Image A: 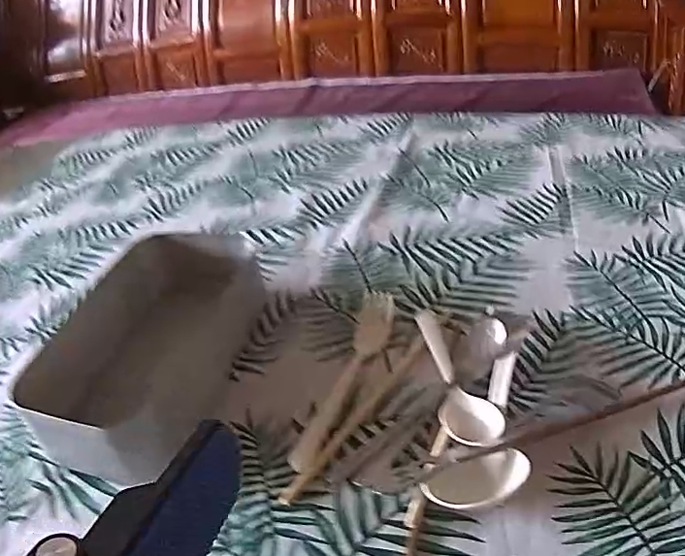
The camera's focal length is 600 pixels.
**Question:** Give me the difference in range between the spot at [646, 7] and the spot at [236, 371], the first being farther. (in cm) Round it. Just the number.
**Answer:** 72

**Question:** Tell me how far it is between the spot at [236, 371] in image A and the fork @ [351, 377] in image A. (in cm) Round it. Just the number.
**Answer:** 9

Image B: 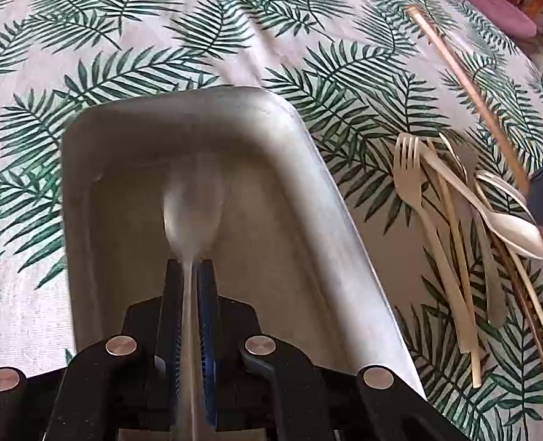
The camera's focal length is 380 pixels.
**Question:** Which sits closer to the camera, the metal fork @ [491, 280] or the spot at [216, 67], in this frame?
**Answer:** metal fork @ [491, 280]

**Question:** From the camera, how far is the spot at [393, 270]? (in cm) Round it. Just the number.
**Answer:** 22

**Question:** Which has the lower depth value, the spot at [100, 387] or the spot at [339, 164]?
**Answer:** spot at [100, 387]

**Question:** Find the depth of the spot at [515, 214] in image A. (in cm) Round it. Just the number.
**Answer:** 54

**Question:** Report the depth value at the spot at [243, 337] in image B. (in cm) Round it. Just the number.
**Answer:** 9

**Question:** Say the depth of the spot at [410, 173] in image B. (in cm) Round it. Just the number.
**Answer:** 26

